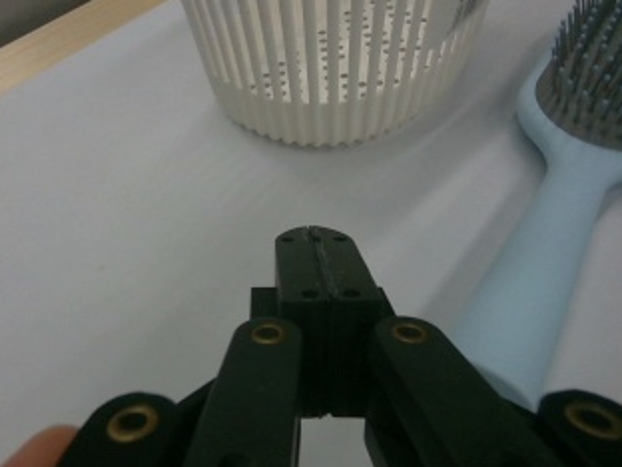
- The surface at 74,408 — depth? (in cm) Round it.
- approximately 16 cm
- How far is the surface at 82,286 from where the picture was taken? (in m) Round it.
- approximately 0.18 m
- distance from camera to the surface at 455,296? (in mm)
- approximately 174 mm
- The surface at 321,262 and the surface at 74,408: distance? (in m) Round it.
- approximately 0.13 m
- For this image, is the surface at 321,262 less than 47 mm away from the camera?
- no
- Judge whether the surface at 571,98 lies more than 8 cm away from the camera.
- yes
